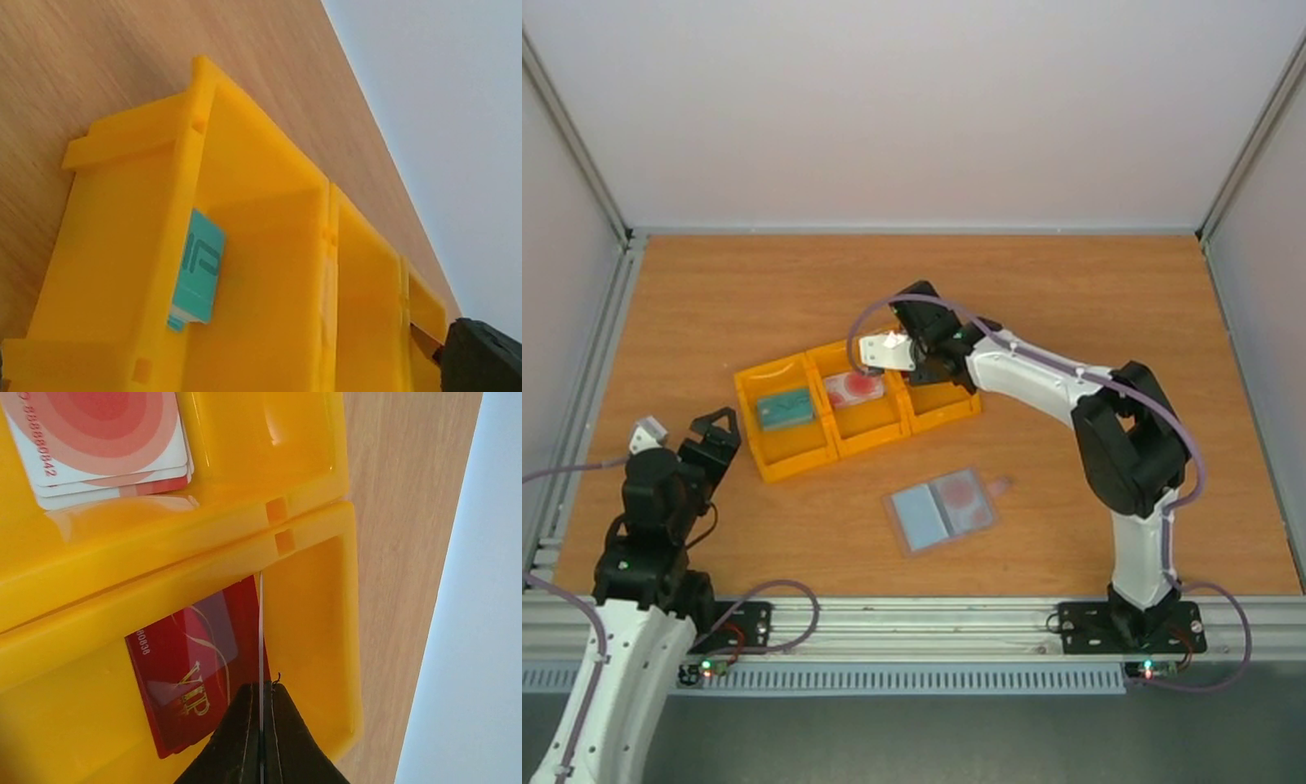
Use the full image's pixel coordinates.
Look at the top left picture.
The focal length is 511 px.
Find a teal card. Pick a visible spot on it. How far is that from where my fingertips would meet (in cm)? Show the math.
Where the fingertips would meet: pixel (220, 348), depth: about 9.5 cm
Teal card: pixel (198, 270), depth: about 26.8 cm
Forward = object depth - fingertip depth = 26.8 - 9.5 = 17.3 cm
Right of the fingertips: about -1.0 cm
Down from the fingertips: about 2.0 cm
Straight-line distance = sqrt(forward^2 + right^2 + down^2) = sqrt(17.3^2 + (-1.0)^2 + 2.0^2) = 17.4 cm
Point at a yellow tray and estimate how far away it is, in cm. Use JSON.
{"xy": [132, 291], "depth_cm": 17.1}
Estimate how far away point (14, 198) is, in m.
0.211
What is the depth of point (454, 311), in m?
0.811
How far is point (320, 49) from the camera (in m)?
0.532
